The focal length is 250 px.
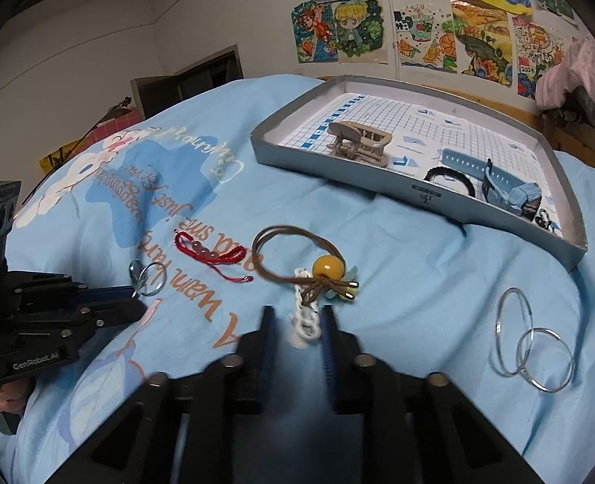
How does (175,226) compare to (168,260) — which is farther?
(175,226)

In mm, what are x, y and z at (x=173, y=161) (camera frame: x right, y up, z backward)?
(-152, 100, -265)

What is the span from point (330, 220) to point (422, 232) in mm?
68

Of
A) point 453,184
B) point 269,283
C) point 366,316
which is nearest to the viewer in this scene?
point 366,316

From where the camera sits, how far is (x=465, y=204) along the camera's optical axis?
14.8 cm

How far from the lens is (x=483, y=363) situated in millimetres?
78

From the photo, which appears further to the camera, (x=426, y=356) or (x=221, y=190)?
(x=221, y=190)

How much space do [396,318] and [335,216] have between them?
0.10m

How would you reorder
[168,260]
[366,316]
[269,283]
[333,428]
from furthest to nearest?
[168,260] → [269,283] → [366,316] → [333,428]

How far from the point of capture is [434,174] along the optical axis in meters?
0.20

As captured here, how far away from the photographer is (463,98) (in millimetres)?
261

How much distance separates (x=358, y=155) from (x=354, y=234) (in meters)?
0.09

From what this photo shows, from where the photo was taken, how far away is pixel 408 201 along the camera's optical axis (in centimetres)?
18.1

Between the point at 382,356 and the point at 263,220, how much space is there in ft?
0.41

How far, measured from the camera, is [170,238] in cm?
18.5

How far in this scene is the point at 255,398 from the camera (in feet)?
0.20

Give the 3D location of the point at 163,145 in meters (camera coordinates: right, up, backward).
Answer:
(-0.182, 0.134, -0.284)

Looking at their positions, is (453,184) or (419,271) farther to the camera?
(453,184)

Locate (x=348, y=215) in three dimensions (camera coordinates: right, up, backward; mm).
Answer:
(39, 21, -189)

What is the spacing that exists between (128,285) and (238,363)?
0.433ft

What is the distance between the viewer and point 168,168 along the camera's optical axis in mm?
258

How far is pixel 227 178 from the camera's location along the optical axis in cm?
25.0
